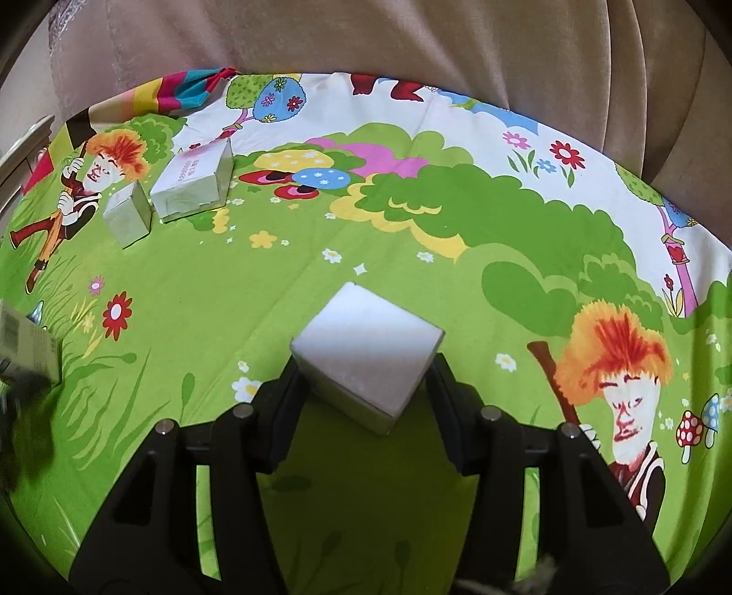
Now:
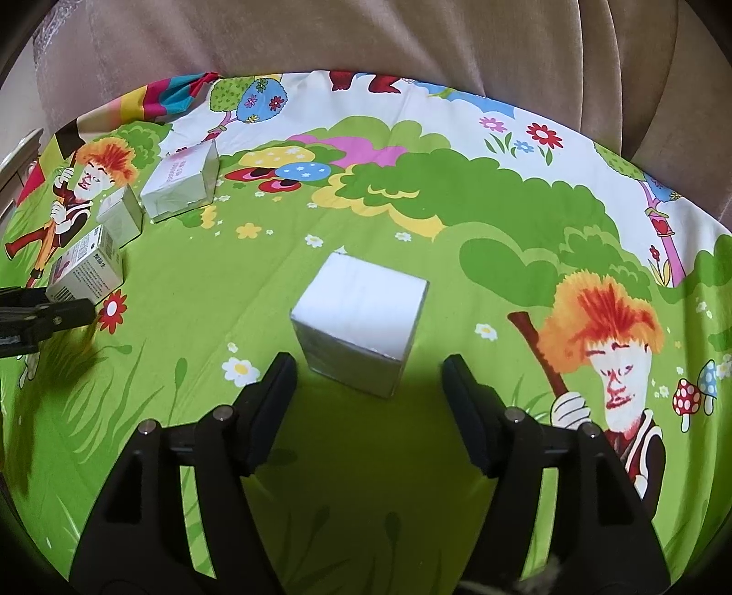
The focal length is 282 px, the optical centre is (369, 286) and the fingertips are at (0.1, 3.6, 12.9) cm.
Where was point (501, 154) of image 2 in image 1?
[523, 172]
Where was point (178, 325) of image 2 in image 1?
[186, 337]
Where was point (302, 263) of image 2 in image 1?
[318, 279]
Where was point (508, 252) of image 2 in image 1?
[529, 278]
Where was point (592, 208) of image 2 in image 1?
[611, 234]
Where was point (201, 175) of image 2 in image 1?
[214, 176]
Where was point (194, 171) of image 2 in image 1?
[207, 171]
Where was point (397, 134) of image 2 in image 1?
[419, 144]
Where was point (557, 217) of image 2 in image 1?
[577, 243]
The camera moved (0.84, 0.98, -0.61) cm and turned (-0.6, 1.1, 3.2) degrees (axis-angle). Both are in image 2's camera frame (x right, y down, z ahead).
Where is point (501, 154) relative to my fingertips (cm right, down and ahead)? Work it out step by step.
In image 1: (523, 172)
Lens distortion: too large to triangulate
Depth ≈ 23.9 cm
Right of the camera ≈ 13.3 cm
Down from the camera ≈ -13.3 cm
From the fingertips = (right, down, depth) − fingertips = (13.3, -13.3, 23.9) − (0.1, 3.6, 12.9) = (13.2, -16.9, 11.0) cm
Between the fingers? no
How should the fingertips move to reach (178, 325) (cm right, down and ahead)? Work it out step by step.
In image 1: (186, 337)
Lens distortion: too large to triangulate
Depth ≈ 13.6 cm
Right of the camera ≈ -11.1 cm
Down from the camera ≈ 2.3 cm
From the fingertips = (right, down, depth) − fingertips = (-11.1, 2.3, 13.6) − (0.1, 3.6, 12.9) = (-11.2, -1.3, 0.7) cm
Between the fingers? no
